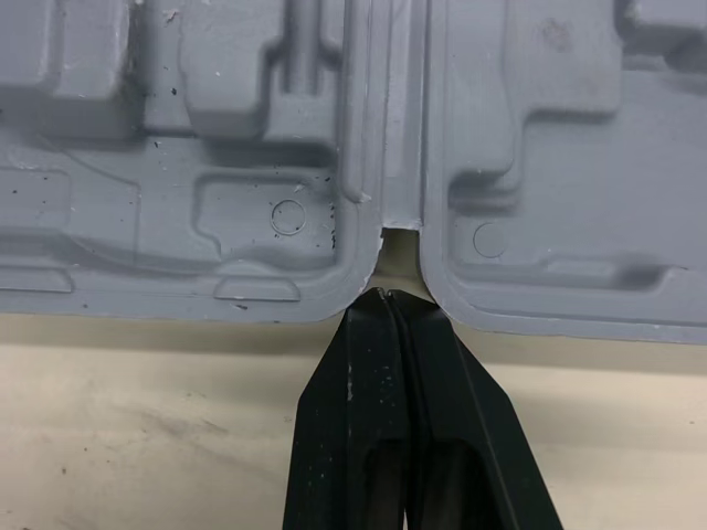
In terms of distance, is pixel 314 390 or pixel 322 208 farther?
pixel 322 208

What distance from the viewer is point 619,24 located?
0.360ft

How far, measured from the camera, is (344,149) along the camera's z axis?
96 mm

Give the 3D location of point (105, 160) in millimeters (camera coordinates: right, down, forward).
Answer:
(-67, -28, 114)

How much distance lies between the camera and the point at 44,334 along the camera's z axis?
0.392 feet

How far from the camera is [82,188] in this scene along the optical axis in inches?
4.49

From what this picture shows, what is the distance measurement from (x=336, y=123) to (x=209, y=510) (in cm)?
10.9

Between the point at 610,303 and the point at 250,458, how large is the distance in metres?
0.101

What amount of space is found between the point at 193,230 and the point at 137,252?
0.052 feet

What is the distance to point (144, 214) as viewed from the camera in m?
0.114

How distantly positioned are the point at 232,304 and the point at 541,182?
0.292ft

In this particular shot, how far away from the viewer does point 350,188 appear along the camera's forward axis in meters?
0.094

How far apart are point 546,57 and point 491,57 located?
0.019 metres

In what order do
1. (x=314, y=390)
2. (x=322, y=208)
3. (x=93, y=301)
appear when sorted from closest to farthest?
(x=314, y=390), (x=93, y=301), (x=322, y=208)

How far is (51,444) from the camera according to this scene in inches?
4.62

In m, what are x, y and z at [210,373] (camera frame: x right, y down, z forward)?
(-0.041, 0.030, 0.120)

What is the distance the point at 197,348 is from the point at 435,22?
10.3 cm

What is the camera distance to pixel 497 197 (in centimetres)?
11.7

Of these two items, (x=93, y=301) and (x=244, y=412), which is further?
(x=244, y=412)

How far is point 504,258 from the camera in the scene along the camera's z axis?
120mm

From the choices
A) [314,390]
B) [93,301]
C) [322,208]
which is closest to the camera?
[314,390]

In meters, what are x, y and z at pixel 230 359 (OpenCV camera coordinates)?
(-0.035, 0.026, 0.121)
